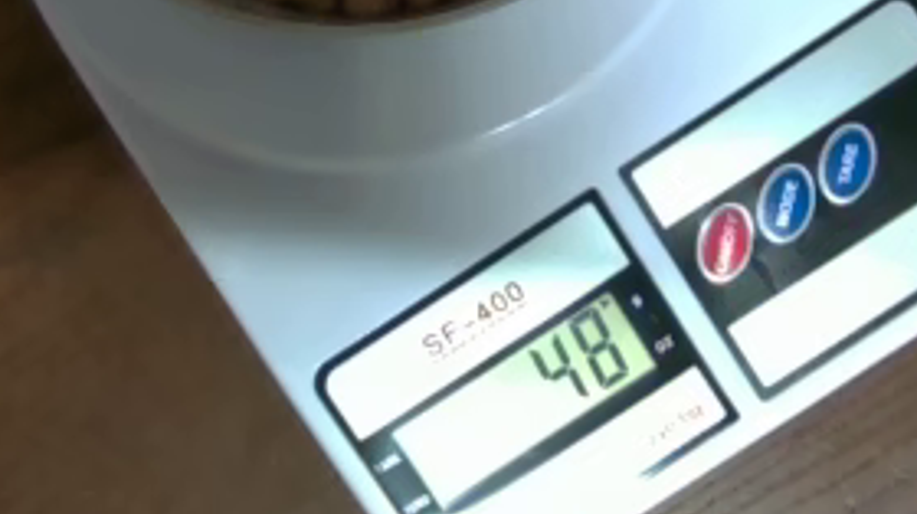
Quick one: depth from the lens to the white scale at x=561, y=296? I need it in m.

about 0.211 m

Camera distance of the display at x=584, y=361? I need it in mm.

about 212 mm

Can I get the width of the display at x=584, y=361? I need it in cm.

about 1.7 cm

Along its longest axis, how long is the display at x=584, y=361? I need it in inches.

about 2.0 in

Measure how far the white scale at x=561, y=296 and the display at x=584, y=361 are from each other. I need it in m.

about 0.014 m

